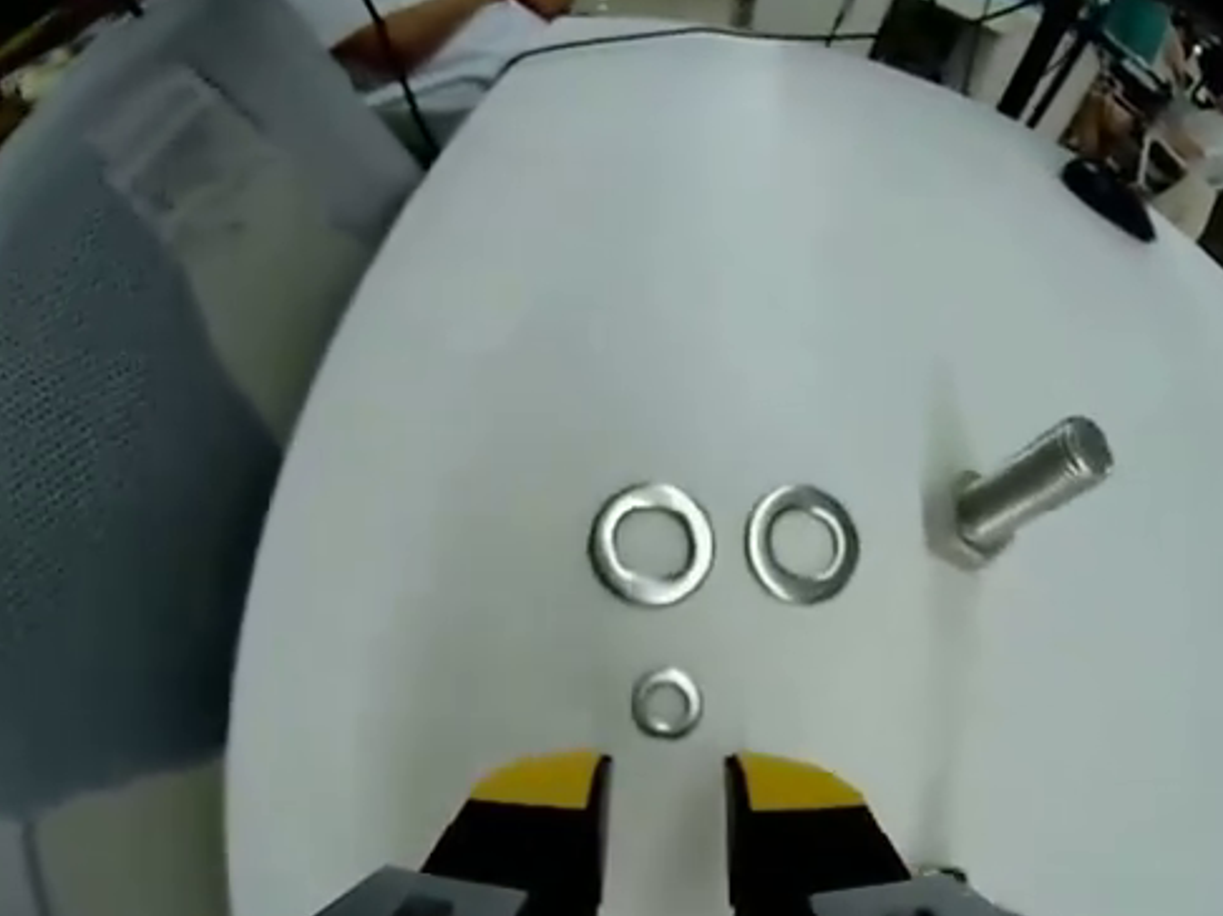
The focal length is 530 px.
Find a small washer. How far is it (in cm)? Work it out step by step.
Pixel: (796, 587)
Opposite edges: (760, 503), (842, 585)
Apparent span = √((842 − 760)² + (585 − 503)²) = 116 px
Physical span ≈ 3.5 cm
Depth = focal length × physical span / apparent span = 530 × 3.5 / 116 = 16.0 cm
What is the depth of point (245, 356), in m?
0.158
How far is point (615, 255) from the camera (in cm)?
18.3
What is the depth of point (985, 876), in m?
0.121
